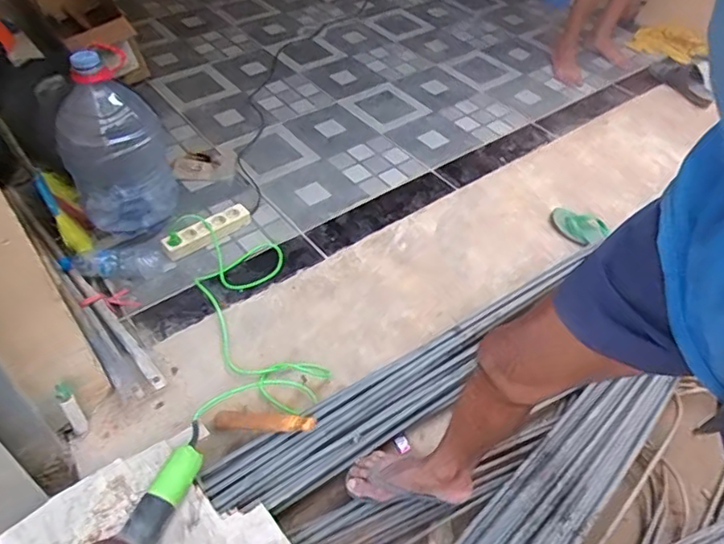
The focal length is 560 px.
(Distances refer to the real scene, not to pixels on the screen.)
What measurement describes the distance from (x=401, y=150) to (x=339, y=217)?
42.3 cm

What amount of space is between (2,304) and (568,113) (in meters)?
2.038

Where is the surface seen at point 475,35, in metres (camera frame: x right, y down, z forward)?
(0.529, -1.108, 2.600)

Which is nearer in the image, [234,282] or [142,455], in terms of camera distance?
[142,455]

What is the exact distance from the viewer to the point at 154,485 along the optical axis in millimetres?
964

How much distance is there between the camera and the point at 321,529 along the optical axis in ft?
3.484

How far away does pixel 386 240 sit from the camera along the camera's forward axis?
1595 mm

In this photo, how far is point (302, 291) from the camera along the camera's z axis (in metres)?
1.443

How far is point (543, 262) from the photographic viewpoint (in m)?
1.646

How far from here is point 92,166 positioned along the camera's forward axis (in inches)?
52.47

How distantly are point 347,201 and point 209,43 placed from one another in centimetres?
116.5

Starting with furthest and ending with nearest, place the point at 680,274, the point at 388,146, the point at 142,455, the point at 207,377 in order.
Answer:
the point at 388,146, the point at 207,377, the point at 142,455, the point at 680,274

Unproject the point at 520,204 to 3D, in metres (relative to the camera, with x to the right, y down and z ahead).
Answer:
(0.513, -0.219, 1.794)

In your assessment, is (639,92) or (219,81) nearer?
(219,81)

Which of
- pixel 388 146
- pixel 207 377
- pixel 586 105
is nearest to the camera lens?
pixel 207 377

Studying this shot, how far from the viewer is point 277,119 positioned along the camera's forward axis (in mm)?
1979

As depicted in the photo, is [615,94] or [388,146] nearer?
[388,146]

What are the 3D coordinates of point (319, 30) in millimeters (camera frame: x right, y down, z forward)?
(-193, -1101, 2540)

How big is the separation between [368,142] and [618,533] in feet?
4.502

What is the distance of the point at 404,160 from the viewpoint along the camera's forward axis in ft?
6.143

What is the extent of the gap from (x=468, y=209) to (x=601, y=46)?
1.372m

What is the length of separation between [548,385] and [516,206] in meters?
1.157

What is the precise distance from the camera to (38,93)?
1.472 metres
